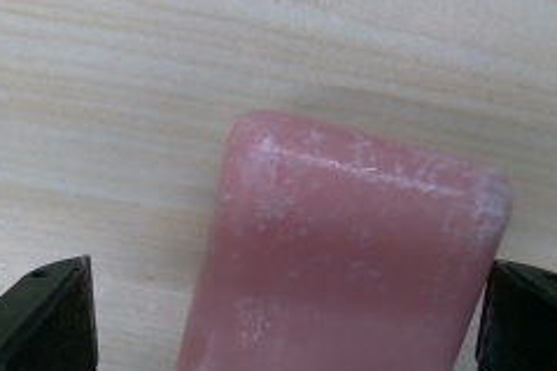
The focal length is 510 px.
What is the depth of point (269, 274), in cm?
9.3
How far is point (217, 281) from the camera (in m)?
0.095
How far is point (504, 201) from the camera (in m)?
0.088
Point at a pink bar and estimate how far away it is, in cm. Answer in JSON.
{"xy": [360, 222], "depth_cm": 8.9}
